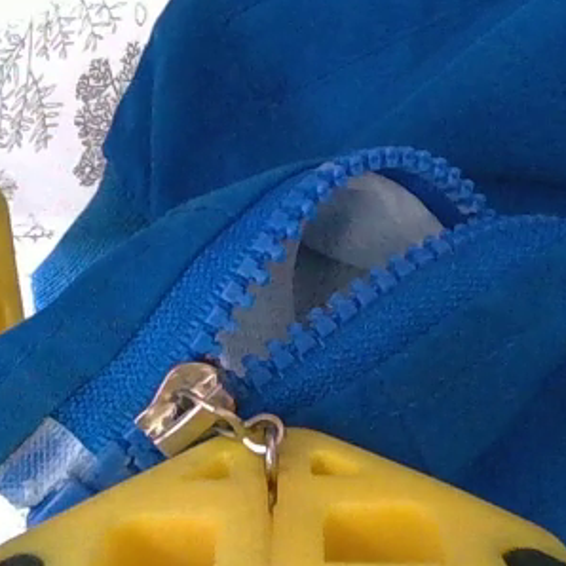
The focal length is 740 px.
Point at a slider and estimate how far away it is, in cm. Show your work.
Position in the image: (188, 405)
Endpoints: (154, 399), (281, 443)
Apparent span = √((281 − 154)² + (443 − 399)²) = 134 px
Physical span ≈ 1.6 cm
Depth = focal length × physical span / apparent span = 740 × 1.6 / 134 = 8.8 cm
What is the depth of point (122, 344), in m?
0.095
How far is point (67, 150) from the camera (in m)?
0.255
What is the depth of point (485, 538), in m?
0.065
